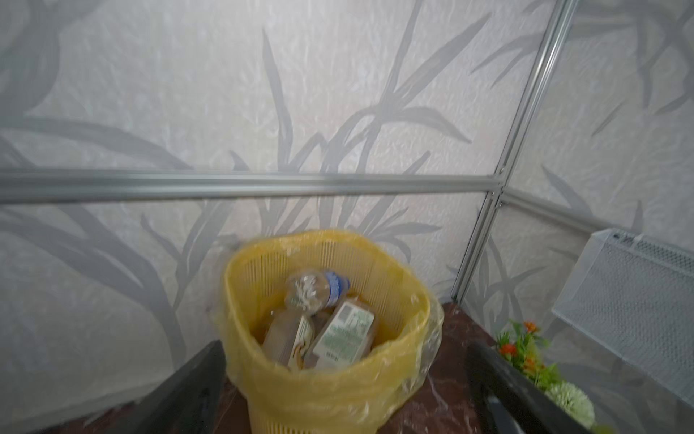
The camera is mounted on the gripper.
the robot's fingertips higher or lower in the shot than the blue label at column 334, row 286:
Lower
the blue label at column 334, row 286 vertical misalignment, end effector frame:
Down 186 millimeters
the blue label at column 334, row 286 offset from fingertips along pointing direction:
245 millimeters
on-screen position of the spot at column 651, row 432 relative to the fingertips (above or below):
Below
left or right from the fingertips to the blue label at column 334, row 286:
Left
